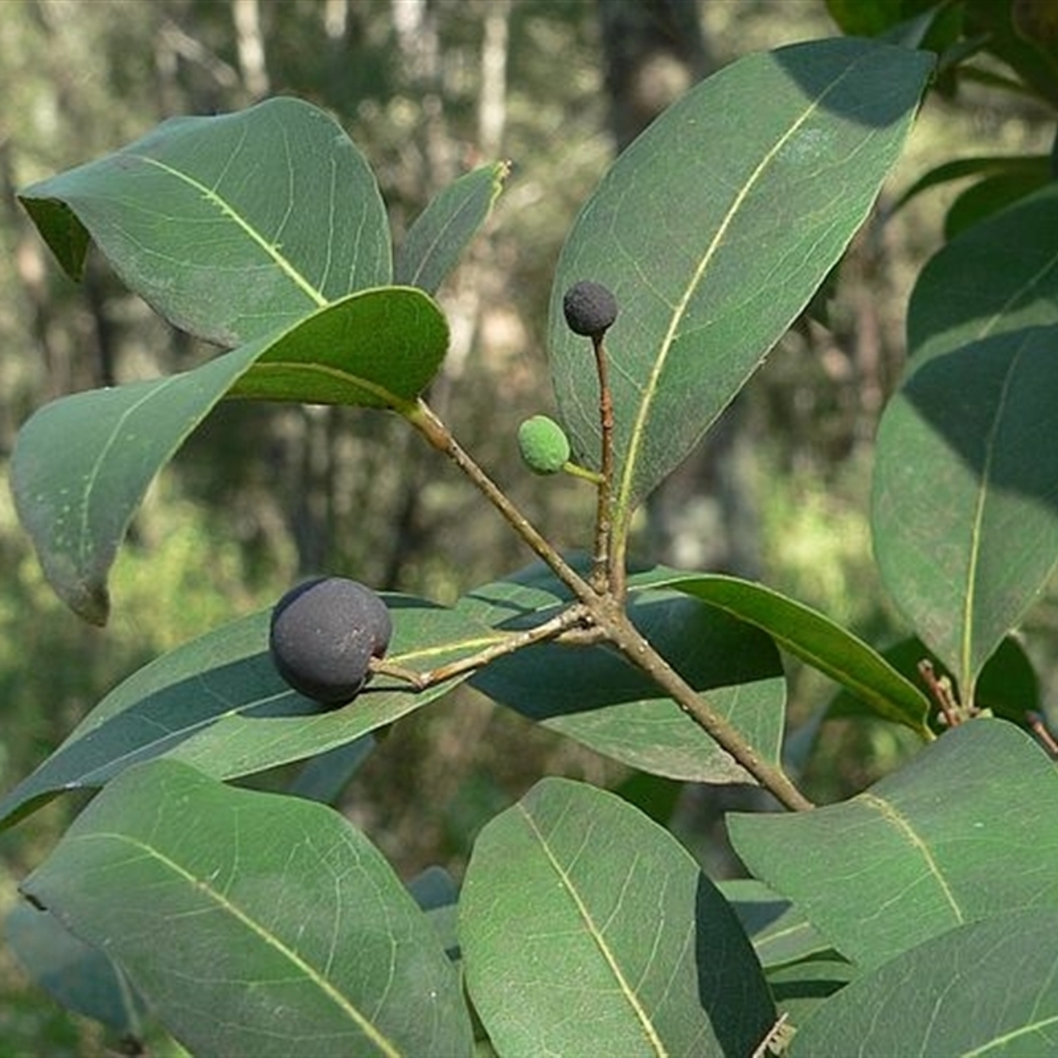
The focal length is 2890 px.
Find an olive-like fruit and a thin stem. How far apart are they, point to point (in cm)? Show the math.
Olive-like fruit: pixel (328, 638), depth ≈ 31.1 cm
Thin stem: pixel (489, 651), depth ≈ 32.1 cm
Offset in the image plane ≈ 1.7 cm
Depth offset = 32.1 - 31.1 = 1.0 cm
Distance = √(offset in the image plane² + depth offset²) = √(1.7² + 1.0²) = 2.0 cm
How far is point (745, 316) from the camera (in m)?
0.35
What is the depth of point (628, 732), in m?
0.36
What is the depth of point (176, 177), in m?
0.34
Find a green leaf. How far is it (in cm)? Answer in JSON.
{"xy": [724, 238], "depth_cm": 35.8}
